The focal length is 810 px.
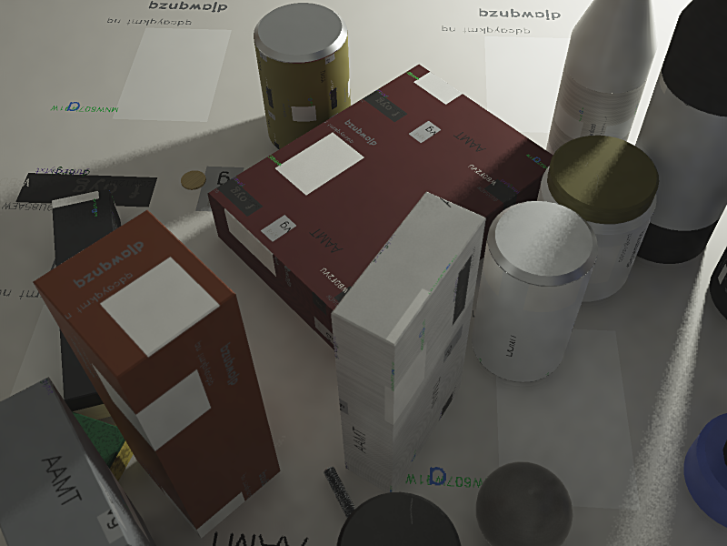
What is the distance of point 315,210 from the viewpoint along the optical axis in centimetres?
59.8

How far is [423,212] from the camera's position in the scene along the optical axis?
42.4 cm

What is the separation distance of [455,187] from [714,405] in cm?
23.6

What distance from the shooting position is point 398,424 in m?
0.450

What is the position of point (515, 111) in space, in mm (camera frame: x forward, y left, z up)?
(734, -138, 146)

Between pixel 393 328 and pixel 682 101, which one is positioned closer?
pixel 393 328

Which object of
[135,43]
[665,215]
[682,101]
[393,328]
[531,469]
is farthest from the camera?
[135,43]

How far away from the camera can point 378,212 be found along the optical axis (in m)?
0.596

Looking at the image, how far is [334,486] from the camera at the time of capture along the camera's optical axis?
51.5 cm

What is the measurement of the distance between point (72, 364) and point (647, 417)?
1.277 feet

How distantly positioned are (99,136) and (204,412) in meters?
0.397

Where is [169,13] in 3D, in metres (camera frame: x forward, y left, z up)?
(0.834, 0.199, 0.266)

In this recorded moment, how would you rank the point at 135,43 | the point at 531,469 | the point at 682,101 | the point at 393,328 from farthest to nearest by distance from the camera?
1. the point at 135,43
2. the point at 682,101
3. the point at 531,469
4. the point at 393,328

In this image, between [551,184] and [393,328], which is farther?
[551,184]

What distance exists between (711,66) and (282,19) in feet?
1.061

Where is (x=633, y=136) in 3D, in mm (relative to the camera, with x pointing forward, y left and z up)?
(712, -237, 120)

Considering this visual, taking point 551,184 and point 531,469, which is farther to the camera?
point 551,184

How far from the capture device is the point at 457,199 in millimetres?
602

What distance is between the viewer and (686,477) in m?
0.516

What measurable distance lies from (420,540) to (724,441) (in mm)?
233

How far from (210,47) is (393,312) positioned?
0.504 meters

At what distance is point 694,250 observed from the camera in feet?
2.034

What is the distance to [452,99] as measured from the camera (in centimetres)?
66.8
